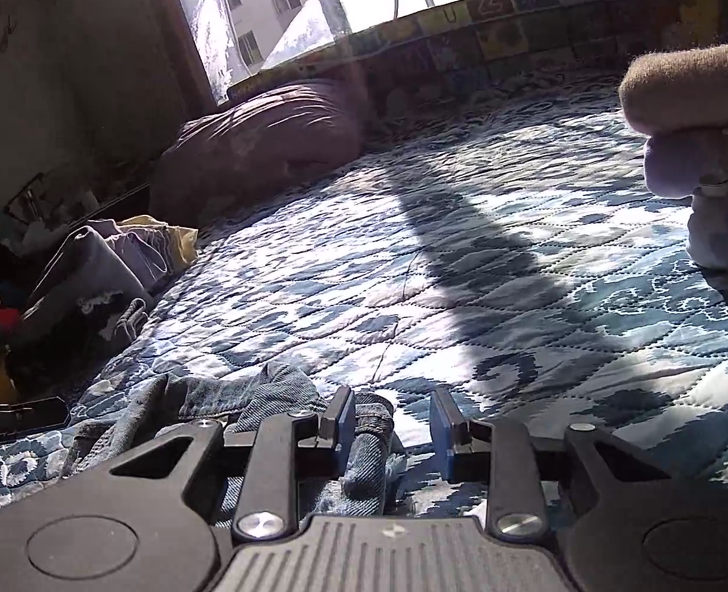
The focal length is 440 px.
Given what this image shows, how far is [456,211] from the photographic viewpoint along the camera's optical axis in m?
0.512

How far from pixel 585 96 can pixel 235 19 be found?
1.402 metres

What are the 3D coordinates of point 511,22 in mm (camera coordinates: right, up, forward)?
(509, 969, 1279)

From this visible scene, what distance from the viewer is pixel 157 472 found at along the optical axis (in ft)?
0.234

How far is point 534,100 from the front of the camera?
114.0 cm

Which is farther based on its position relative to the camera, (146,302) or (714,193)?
(146,302)

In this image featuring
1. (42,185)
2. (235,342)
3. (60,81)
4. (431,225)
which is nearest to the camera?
(235,342)

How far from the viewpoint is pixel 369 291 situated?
0.398 metres

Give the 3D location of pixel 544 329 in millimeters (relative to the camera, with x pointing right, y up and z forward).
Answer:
(113, -21, 260)

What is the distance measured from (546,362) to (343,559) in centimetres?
21.0

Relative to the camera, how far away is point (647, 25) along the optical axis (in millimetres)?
1117

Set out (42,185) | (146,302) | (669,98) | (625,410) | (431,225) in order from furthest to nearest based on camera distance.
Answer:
(42,185), (146,302), (431,225), (669,98), (625,410)

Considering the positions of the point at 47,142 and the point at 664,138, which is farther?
the point at 47,142

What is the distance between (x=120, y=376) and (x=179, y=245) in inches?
16.29

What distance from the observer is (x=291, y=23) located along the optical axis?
1.486 meters

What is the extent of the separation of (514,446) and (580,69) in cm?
166.4

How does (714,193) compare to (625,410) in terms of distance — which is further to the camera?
(714,193)

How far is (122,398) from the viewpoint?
0.382m

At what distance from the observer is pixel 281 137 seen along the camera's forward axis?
1.173 m

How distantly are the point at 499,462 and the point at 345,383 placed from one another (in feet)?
0.726

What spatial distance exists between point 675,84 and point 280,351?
35.7cm

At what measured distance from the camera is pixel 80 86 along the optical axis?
179.5 cm

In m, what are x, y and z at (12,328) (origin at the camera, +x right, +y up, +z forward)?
(-0.537, -0.050, 0.512)
